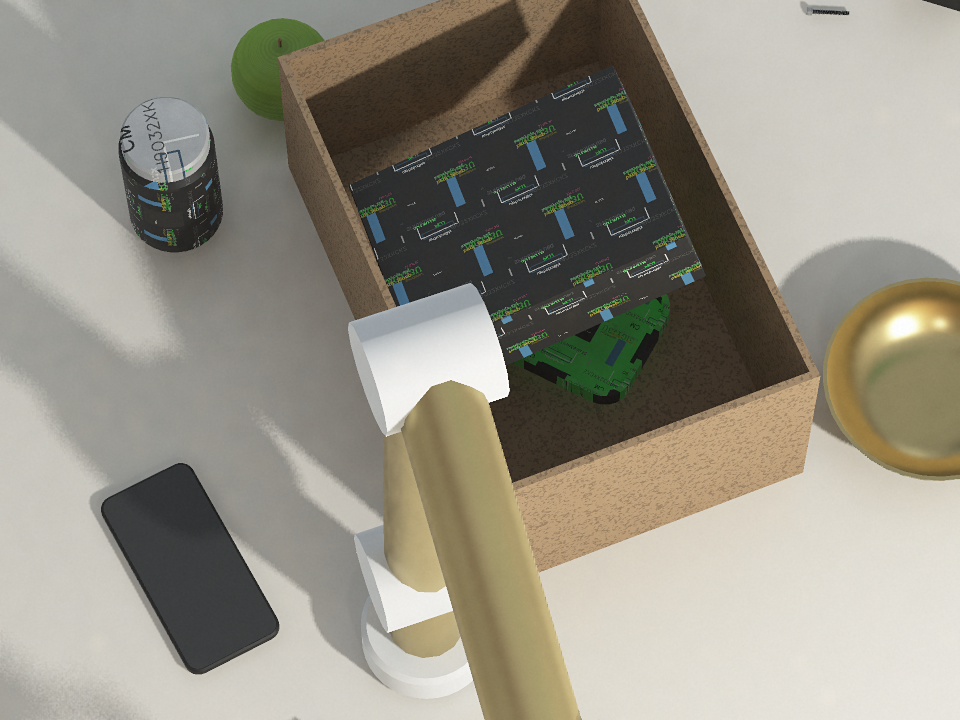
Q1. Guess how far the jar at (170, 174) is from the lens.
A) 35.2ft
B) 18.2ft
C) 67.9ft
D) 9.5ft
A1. D

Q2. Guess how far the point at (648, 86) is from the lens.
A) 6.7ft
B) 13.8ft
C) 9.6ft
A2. C

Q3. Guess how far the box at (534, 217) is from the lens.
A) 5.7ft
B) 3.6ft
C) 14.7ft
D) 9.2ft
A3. D

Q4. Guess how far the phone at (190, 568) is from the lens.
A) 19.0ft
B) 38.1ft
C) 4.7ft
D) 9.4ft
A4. D

